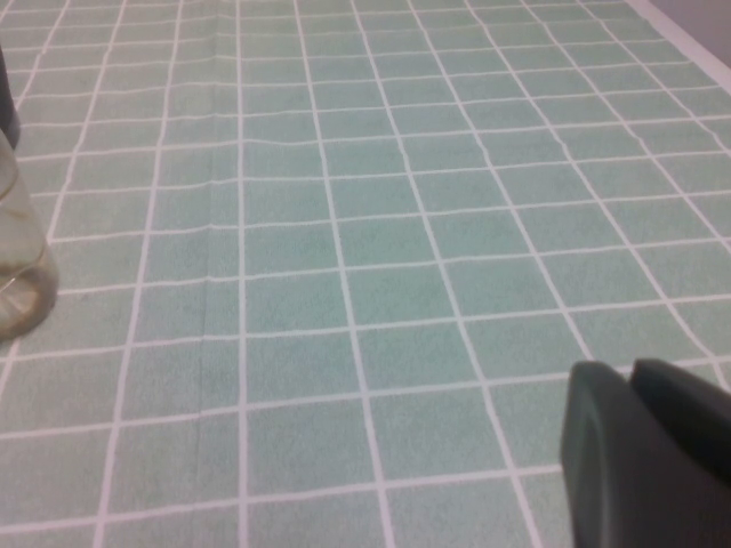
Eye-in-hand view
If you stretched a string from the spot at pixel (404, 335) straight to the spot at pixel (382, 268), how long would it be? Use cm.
4.6

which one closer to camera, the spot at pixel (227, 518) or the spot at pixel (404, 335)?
spot at pixel (227, 518)

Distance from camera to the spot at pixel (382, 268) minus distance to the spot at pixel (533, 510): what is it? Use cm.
9.5

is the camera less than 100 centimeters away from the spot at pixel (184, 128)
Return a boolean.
True

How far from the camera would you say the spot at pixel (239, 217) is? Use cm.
36.7

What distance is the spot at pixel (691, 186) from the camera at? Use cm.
39.1

